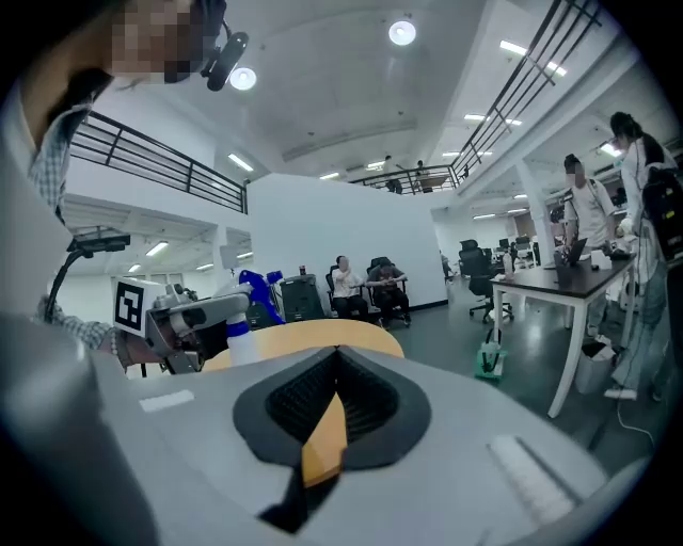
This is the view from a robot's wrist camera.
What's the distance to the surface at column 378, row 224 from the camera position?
About 100.8 in from the camera.

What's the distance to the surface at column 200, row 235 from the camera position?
About 103.6 in from the camera.

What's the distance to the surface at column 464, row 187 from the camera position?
About 110.5 in from the camera.

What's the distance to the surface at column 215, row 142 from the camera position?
About 90.6 in from the camera.

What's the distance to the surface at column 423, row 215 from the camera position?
About 97.6 in from the camera.

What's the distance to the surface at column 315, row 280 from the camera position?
About 92.6 in from the camera.

